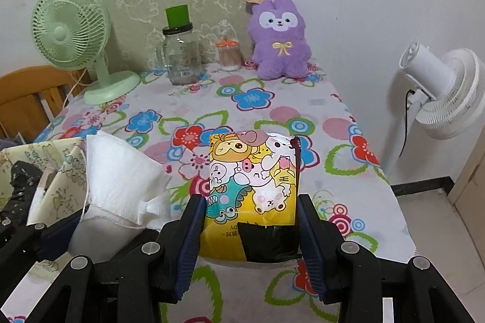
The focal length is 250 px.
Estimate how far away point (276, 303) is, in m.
0.19
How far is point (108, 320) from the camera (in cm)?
6.0
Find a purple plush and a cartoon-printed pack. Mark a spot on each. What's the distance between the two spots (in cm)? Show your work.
Purple plush: pixel (276, 26), depth ≈ 52.0 cm
Cartoon-printed pack: pixel (254, 168), depth ≈ 12.2 cm
Difference in the image plane ≈ 27.9 cm
Depth difference = 52.0 - 12.2 = 39.8 cm
Straight-line distance = √(difference in the image plane² + depth difference²) = √(27.9² + 39.8²) = 48.6 cm
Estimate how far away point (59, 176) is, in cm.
19.4
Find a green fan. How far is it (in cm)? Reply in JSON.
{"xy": [70, 18], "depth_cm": 36.7}
